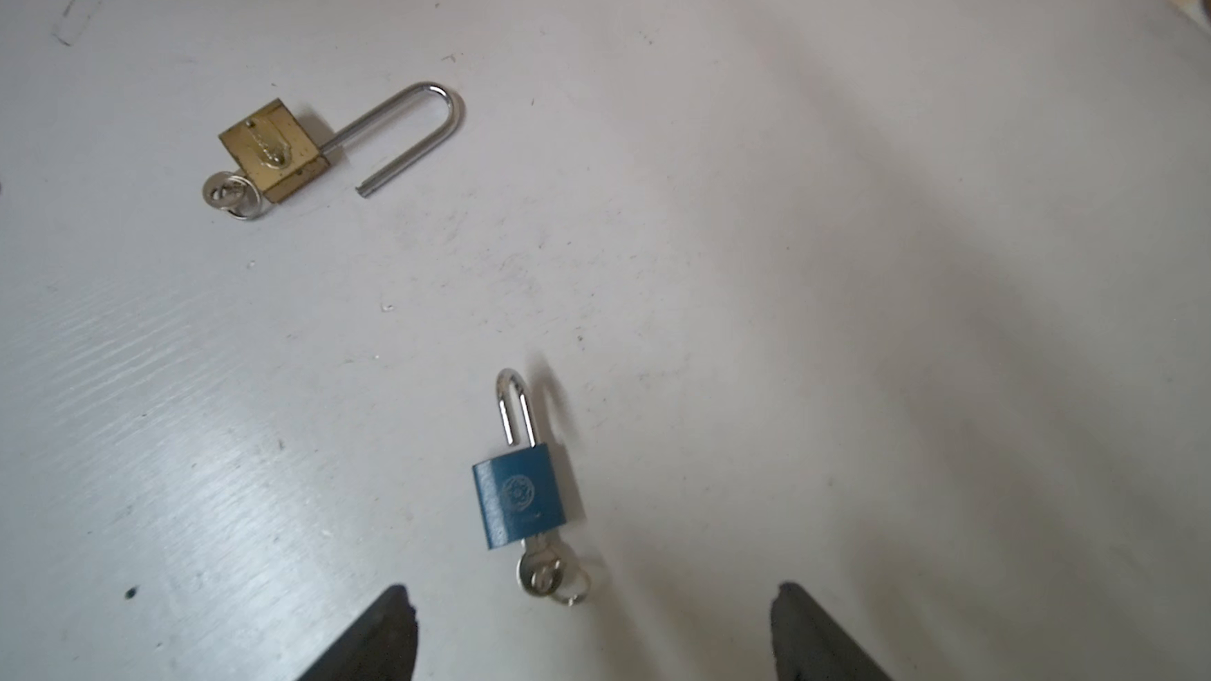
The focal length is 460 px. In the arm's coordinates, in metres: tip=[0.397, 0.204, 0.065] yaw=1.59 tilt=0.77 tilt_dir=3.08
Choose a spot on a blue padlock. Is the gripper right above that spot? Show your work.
Blue padlock: at (520, 493)
Where the gripper would land: (577, 572)
Offset right in the picture ≈ -0.019 m
Offset up in the picture ≈ 0.022 m
Picture right, in the arm's axes = (cos(yaw), sin(yaw)) = (cos(1.59), sin(1.59)) = (-0.019, 1.000)
Picture up, in the arm's axes = (-sin(yaw), cos(yaw)) = (-1.000, -0.019)
Move = offset right × picture right + offset up × picture up = -0.019 × (-0.019, 1.000) + 0.022 × (-1.000, -0.019) = (-0.022, -0.019) m
New position = tip + move = (0.397, 0.204) + (-0.022, -0.019) = (0.375, 0.185) m
Length of the move = √((-0.022)² + (-0.019)²) = 0.029 m
Lined up (within 0.02 m)? 0.029 ≥ 0.02, so no
